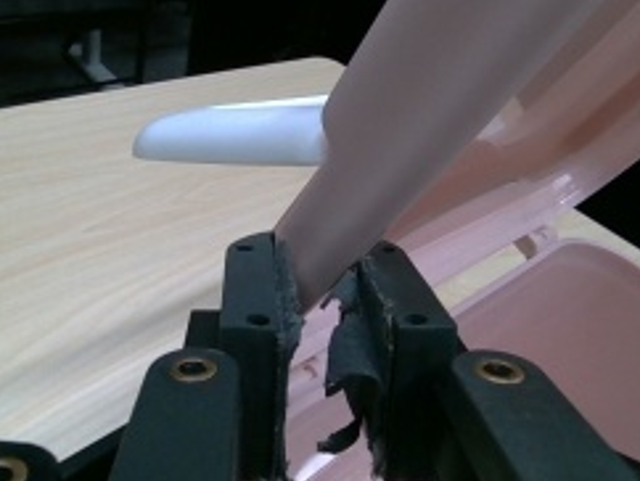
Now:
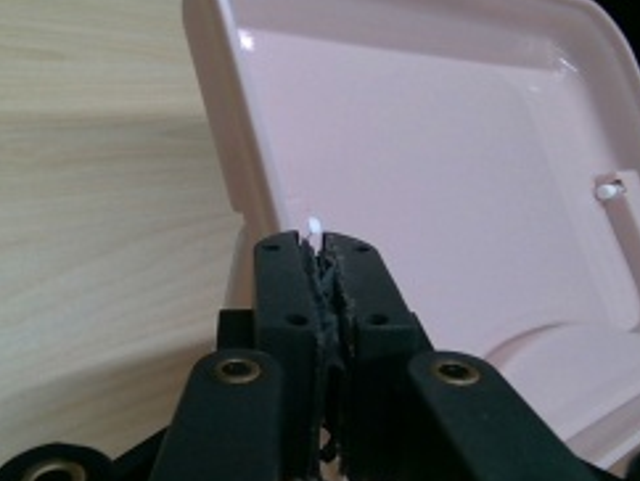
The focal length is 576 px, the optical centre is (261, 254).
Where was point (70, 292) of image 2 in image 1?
[31, 362]
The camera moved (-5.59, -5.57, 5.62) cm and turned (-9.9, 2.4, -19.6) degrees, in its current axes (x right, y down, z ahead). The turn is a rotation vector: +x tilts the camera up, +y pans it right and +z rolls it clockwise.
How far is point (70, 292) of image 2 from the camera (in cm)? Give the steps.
In image 1: (31, 362)
Lens distortion: small
Corrected for the turn = (31, 362) rotated by (9.9, -2.4, 19.6) degrees = (-2, 176)
Disparity in y = 176 − 292 = -116 px
Pixels from centre = 176 − 254 = -78 px
Depth = (focal length × move down − pixels from centre × move ahead) ÷ disparity = (576 × (-5.57) − (-78) × 5.62) ÷ (-116) = (-3208.32 − (-438.36)) ÷ (-116) = -2769.96 ÷ (-116) = 23.9 cm
